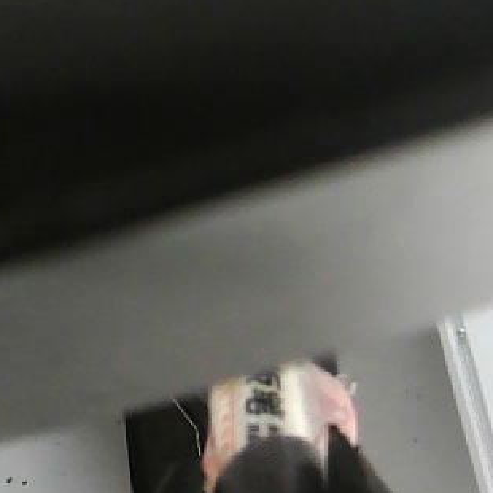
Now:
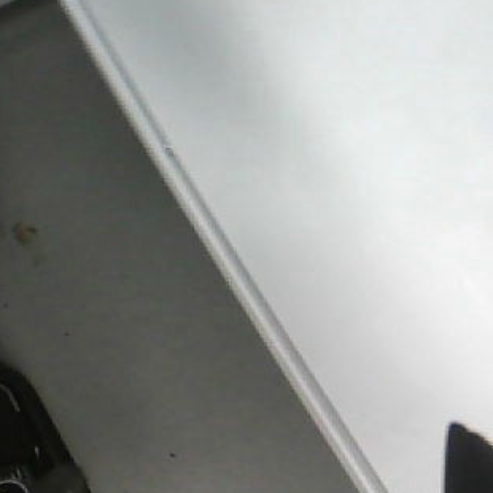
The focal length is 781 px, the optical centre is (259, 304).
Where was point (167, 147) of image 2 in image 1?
[468, 333]
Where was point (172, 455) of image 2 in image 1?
out of view
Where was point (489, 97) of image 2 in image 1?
out of view
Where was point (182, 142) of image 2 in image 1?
[488, 338]
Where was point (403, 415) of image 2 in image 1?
out of view
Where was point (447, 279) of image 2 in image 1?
out of view
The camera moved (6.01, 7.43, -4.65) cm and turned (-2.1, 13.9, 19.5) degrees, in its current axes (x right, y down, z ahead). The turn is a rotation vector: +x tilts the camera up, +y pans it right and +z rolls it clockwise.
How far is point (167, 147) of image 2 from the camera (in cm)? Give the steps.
Match in image 1: (468, 333)
Lens distortion: small
With the camera's turn undone = (468, 333) rotated by (2.1, -13.9, -19.5) degrees = (270, 267)
Shift in y = 267 - 147 = 120 px
Pixels from centre = 267 - 304 = -37 px
Depth = (focal length × move down - pixels from centre × move ahead) / shift = (781 × 7.43 - (-37) × (-4.65)) / 120 = (5802.83 - 172.05) / 120 = 5630.78 / 120 = 46.9 cm
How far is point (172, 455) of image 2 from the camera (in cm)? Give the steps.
Match in image 1: out of view, so can't triangulate
Estimated depth ≈ 110.4 cm
